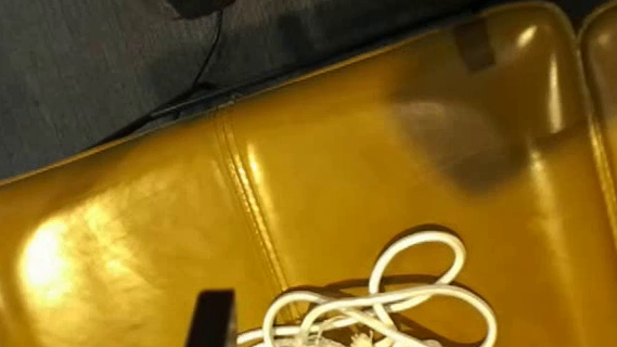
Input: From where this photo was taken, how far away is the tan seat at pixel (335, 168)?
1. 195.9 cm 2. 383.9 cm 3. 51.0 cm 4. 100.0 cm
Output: 3. 51.0 cm
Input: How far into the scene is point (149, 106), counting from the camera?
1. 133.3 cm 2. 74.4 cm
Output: 1. 133.3 cm
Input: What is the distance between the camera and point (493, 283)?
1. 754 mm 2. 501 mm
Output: 2. 501 mm
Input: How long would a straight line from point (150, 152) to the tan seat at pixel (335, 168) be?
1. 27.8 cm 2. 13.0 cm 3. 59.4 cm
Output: 2. 13.0 cm
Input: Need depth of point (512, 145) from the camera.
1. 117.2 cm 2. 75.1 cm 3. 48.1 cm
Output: 3. 48.1 cm
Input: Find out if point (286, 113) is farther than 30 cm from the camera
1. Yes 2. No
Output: 1. Yes
